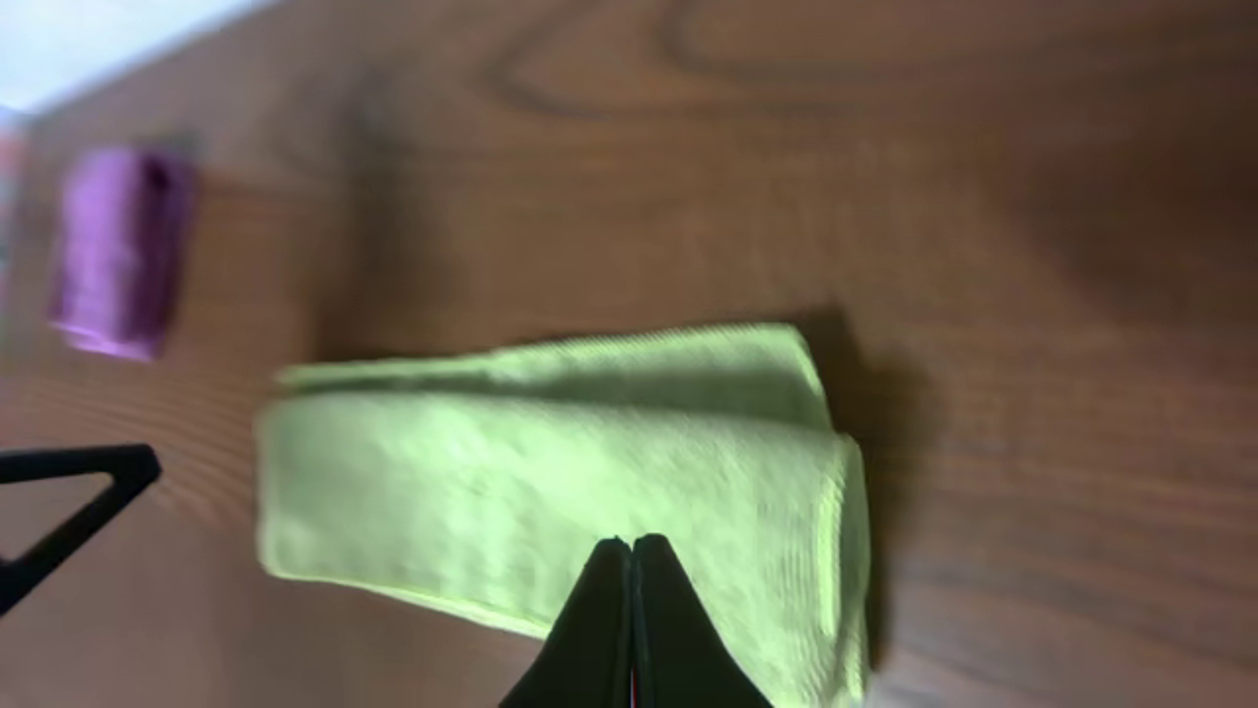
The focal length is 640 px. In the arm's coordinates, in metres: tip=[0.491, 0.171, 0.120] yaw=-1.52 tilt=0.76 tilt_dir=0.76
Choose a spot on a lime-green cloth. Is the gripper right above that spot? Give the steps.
Lime-green cloth: pixel (457, 469)
Where the gripper would land: (813, 514)
Error right in the image ≈ -0.154 m
Error up in the image ≈ 0.007 m
Image right, in the arm's axes = (cos(yaw), sin(yaw)) = (cos(-1.52), sin(-1.52)) = (0.051, -0.999)
Image up, in the arm's axes = (-sin(yaw), cos(yaw)) = (0.999, 0.051)
Move = error right × image right + error up × image up = -0.154 × (0.051, -0.999) + 0.007 × (0.999, 0.051) = (-0.001, 0.154) m
New position = tip + move = (0.491, 0.171) + (-0.001, 0.154) = (0.490, 0.325) m
Distance to move = √((-0.001)² + 0.154²) = 0.154 m
Lined up (within 0.02 m)? 0.154 ≥ 0.02, so no
